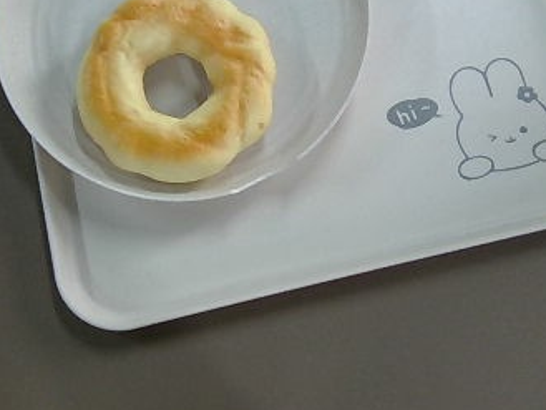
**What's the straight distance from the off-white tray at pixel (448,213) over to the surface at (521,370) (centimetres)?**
8.6 cm

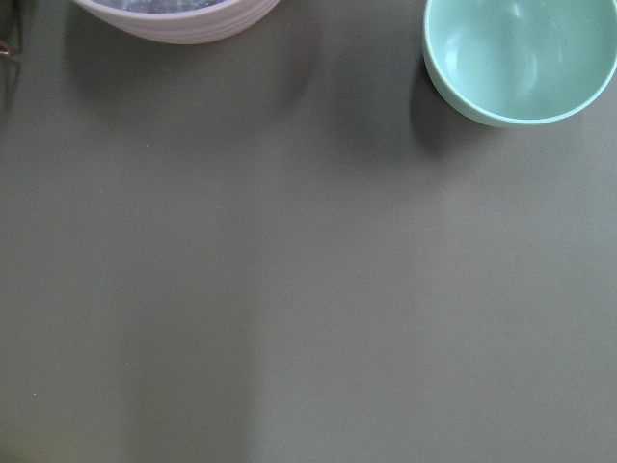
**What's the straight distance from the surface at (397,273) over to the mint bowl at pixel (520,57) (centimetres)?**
19.3 cm

